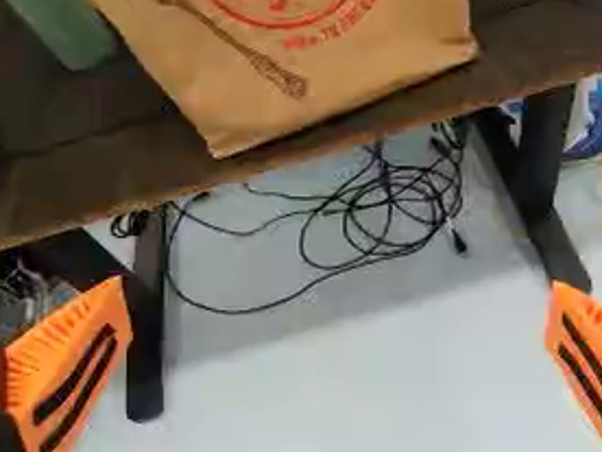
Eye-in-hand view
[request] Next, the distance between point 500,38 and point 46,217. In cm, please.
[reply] 51.5 cm
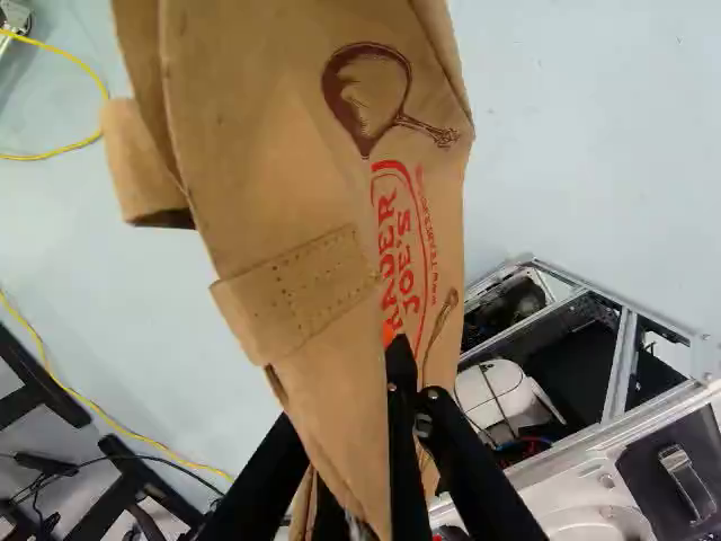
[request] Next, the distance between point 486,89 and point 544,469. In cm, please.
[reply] 76.7 cm
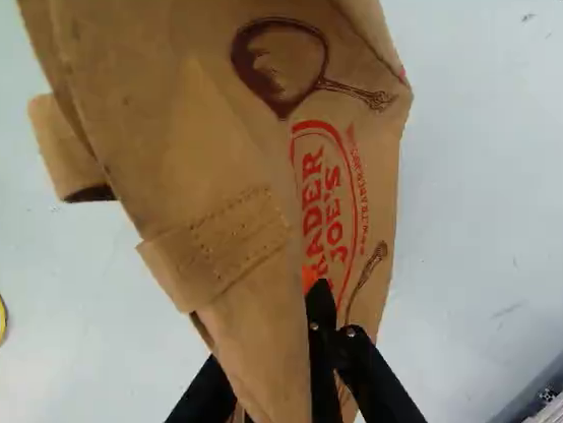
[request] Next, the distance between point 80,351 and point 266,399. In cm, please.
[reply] 61.6 cm
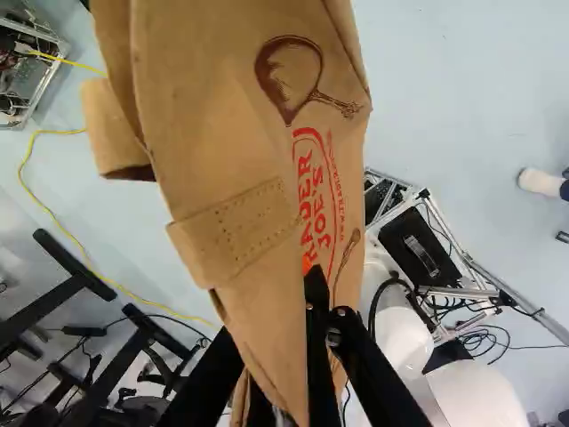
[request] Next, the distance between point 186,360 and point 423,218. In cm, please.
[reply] 175.6 cm
